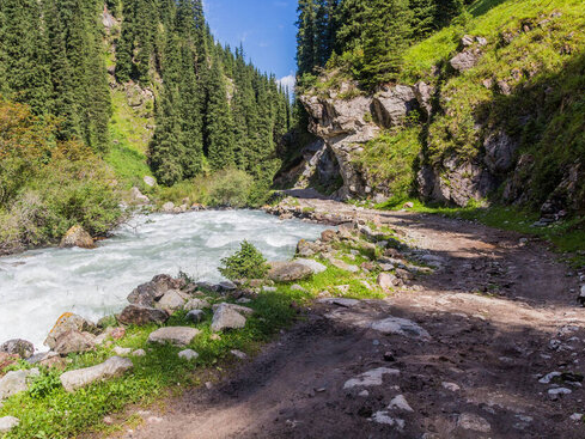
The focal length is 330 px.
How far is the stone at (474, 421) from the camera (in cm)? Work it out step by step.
Edge pixels: (457, 419), (491, 426)
Physical size: about 33.8 cm
Apparent size = sqrt((491 - 457)^2 + (426 - 419)^2) = 35 px
Depth = focal length * physical size / apparent size = 330 * 33.8 / 35 = 318.7 cm
